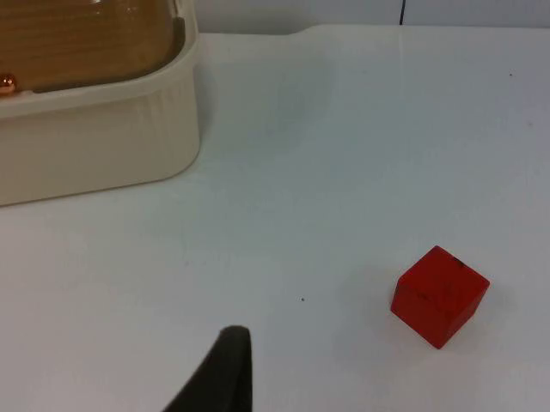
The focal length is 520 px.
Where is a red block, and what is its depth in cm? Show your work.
Location: (438, 296)
Endpoints: (410, 327), (463, 263)
Span in pixels = √((463 − 410)² + (327 − 263)²) = 83 px
Real span ≈ 6.7 cm
Depth = focal length × real span ÷ span in pixels = 520 × 6.7 ÷ 83 = 42.0 cm
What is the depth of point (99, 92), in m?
0.43
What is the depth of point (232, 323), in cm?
43.8
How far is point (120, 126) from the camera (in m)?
0.47
